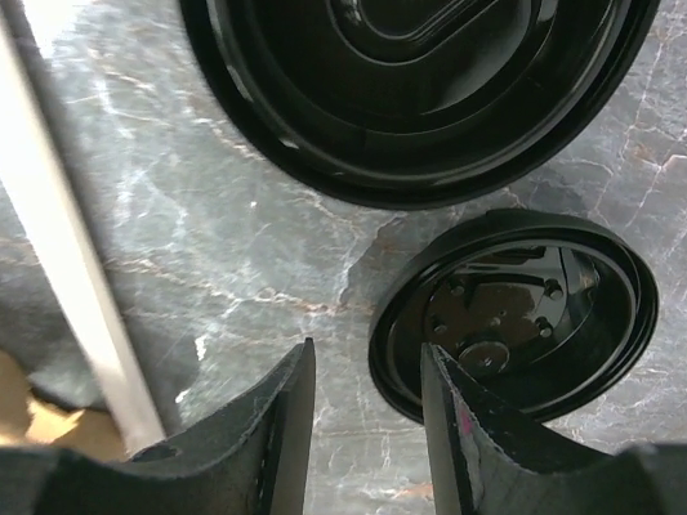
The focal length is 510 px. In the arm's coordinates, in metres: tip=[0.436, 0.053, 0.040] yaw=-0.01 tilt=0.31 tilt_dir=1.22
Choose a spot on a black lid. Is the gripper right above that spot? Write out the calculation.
Black lid: pixel (538, 299)
Spot straight below the gripper: (364, 337)
Gap right in the image ≈ 0.059 m
Gap up in the image ≈ 0.004 m
Image right, in the arm's axes = (cos(yaw), sin(yaw)) = (cos(-0.01), sin(-0.01)) = (1.000, -0.010)
Image up, in the arm's axes = (-sin(yaw), cos(yaw)) = (0.010, 1.000)
Move = gap right × image right + gap up × image up = 0.059 × (1.000, -0.010) + 0.004 × (0.010, 1.000) = (0.059, 0.003) m
New position = tip + move = (0.436, 0.053) + (0.059, 0.003) = (0.495, 0.056) m
Distance to move = √(0.059² + 0.003²) = 0.059 m
Lined up (within 0.02 m)? 0.059 ≥ 0.02, so no
